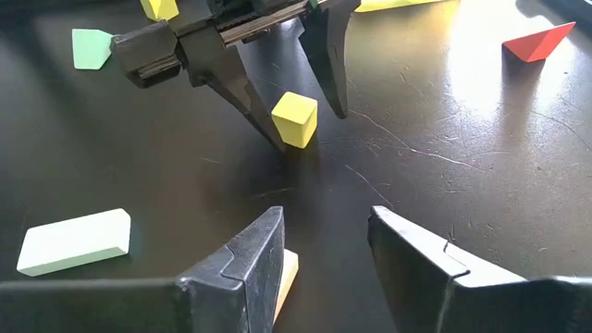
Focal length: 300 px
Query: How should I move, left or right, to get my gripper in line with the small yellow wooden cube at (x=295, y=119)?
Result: Looks like left.
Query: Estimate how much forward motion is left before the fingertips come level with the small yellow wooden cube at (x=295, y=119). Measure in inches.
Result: That'd be 5.4 inches.
